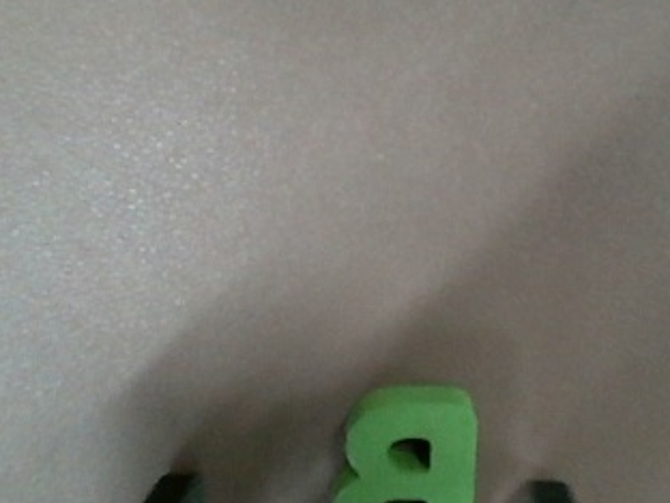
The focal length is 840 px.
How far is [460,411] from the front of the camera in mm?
140

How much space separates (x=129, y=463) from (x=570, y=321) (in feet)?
0.272

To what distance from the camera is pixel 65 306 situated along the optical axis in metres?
0.149

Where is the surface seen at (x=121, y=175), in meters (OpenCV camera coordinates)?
(-0.035, -0.013, 0.143)

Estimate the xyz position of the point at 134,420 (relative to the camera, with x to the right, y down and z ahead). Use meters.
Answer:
(-0.035, 0.030, 0.153)

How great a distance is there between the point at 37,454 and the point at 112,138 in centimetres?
5.9

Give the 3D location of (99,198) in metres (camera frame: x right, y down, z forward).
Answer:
(-0.039, -0.009, 0.144)

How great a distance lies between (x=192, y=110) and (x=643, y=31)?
75 mm

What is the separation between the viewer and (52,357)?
152mm

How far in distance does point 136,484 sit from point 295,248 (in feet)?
0.175

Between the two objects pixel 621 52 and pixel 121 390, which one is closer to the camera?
pixel 621 52

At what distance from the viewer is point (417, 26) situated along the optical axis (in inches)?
5.26

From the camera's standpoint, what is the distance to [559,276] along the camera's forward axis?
14.1 centimetres

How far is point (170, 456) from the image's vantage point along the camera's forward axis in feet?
0.507

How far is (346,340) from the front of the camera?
5.78 inches

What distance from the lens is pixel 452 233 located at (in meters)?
0.141

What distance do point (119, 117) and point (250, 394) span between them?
2.08 inches

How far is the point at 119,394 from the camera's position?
15.2cm

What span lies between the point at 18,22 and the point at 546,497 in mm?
120
